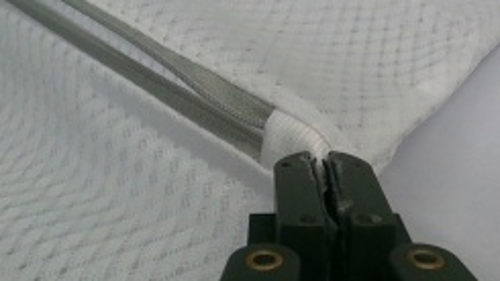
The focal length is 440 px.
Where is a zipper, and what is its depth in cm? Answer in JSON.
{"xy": [225, 110], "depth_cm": 14.3}
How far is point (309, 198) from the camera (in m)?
0.087
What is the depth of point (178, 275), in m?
0.124
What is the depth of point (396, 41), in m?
0.189
